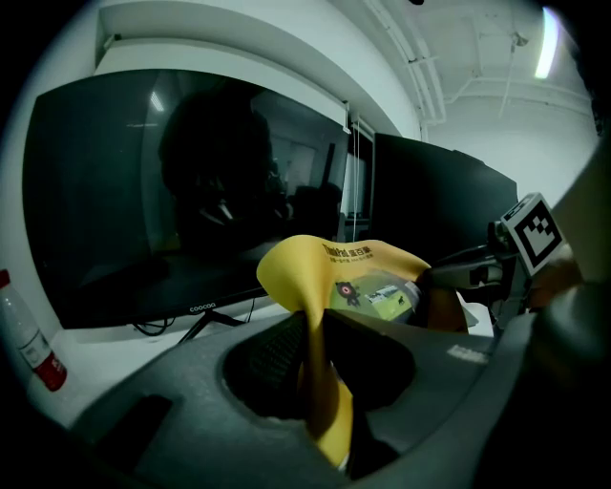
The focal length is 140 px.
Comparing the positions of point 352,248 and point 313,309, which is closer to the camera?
point 313,309

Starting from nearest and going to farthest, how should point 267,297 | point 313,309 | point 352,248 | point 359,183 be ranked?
1. point 313,309
2. point 352,248
3. point 267,297
4. point 359,183

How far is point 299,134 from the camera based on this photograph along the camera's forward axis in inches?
8.54

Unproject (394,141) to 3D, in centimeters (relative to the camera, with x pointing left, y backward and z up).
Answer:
(-18.0, -23.7, 21.1)

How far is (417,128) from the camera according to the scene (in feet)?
4.97

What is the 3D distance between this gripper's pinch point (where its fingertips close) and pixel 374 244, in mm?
136

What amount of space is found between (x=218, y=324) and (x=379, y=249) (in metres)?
0.37

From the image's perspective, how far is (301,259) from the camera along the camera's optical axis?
0.14 m

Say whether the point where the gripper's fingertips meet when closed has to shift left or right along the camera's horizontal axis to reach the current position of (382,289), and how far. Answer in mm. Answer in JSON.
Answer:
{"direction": "right", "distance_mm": 78}

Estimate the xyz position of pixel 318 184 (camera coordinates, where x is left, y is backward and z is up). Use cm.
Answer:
(-2.0, -27.7, 11.7)

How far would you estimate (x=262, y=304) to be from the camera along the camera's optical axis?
0.37m

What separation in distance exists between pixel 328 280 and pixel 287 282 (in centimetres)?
4.4

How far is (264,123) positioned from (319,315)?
0.852ft

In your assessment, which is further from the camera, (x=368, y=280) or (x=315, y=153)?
(x=315, y=153)

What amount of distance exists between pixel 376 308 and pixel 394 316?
27 mm

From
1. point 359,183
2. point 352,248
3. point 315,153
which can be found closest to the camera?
point 352,248

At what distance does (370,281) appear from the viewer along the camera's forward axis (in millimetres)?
158

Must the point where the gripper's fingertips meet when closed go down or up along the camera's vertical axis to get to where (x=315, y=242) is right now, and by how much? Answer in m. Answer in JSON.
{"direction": "up", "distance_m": 0.054}

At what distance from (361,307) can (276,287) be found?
0.286 ft

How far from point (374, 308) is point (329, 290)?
0.174 ft

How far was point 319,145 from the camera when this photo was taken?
249 millimetres

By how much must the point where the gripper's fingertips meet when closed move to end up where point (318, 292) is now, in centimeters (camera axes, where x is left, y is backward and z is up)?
(0.0, -0.7, 1.2)

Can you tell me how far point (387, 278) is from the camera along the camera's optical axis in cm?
16.5

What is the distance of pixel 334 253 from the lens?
0.17m

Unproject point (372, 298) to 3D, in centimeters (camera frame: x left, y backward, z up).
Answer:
(-7.0, -14.3, -6.0)

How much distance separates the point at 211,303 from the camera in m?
0.20

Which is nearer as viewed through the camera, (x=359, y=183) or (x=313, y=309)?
(x=313, y=309)
